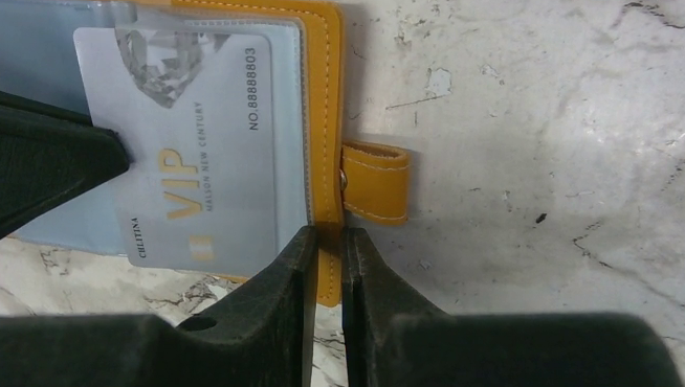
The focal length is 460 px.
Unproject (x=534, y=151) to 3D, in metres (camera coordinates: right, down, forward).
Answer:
(0.052, -0.011, 0.121)

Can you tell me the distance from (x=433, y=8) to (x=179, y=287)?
15.0cm

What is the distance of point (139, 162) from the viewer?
14.8 cm

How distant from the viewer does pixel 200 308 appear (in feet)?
0.643

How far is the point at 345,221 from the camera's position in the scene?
14.9 centimetres

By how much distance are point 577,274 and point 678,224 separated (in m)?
0.029

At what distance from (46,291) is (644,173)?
0.863 feet

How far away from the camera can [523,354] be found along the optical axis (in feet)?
0.104

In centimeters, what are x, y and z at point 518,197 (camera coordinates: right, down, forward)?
(5.0, 0.1, 12.8)

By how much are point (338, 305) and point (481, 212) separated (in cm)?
6.5

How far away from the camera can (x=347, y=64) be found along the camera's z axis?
0.427ft

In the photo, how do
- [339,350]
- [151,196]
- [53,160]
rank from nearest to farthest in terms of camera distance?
[53,160] → [151,196] → [339,350]

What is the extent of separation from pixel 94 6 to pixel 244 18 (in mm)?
52

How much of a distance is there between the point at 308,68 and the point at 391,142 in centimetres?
3.2

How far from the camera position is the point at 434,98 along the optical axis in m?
0.125

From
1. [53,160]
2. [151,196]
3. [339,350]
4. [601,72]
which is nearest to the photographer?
[601,72]

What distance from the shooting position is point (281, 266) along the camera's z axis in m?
0.106

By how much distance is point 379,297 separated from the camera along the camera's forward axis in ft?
0.286

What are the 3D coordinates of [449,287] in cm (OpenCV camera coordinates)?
(3.5, 3.0, 14.7)

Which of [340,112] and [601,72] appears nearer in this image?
[601,72]

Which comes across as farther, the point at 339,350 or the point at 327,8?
the point at 339,350

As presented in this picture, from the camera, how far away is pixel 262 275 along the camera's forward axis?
100 millimetres
